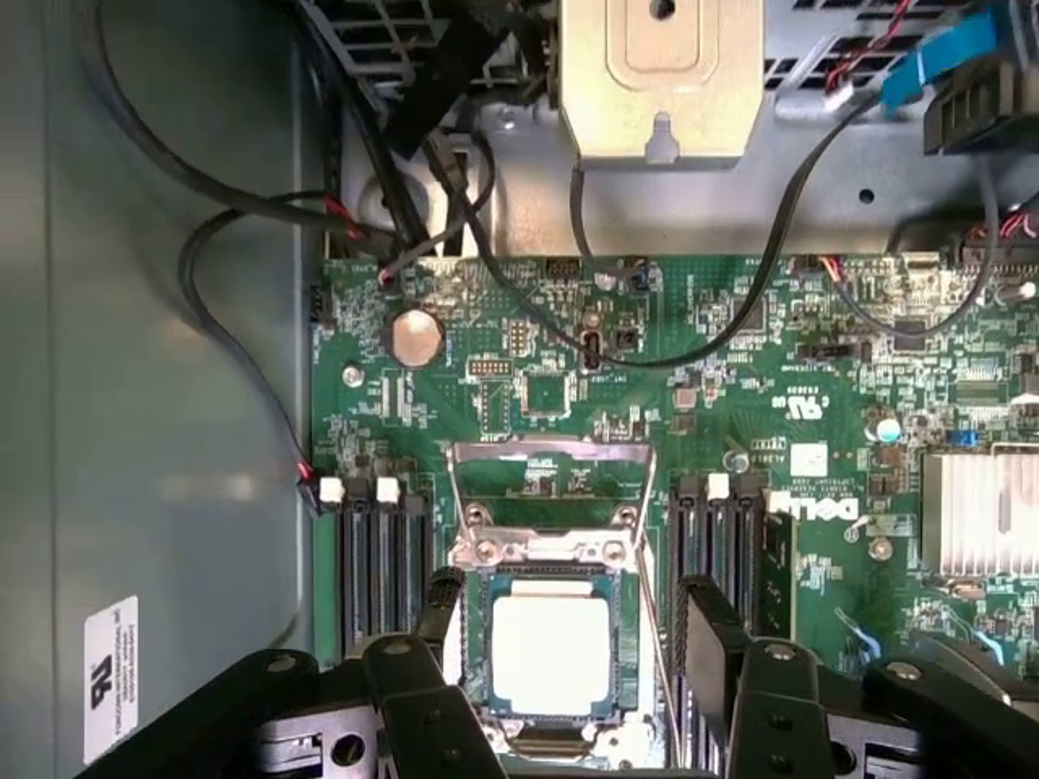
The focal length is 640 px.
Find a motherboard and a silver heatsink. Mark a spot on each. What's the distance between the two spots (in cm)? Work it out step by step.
Motherboard: at (838, 469), depth ≈ 23.3 cm
Silver heatsink: at (979, 495), depth ≈ 21.8 cm
Difference across the image ≈ 4.2 cm
Depth difference = 23.3 - 21.8 = 1.5 cm
Distance = √(difference across the image² + depth difference²) = √(4.2² + 1.5²) = 4.5 cm
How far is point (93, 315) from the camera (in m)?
0.131
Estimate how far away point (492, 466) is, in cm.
23.9
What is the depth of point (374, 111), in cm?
24.2
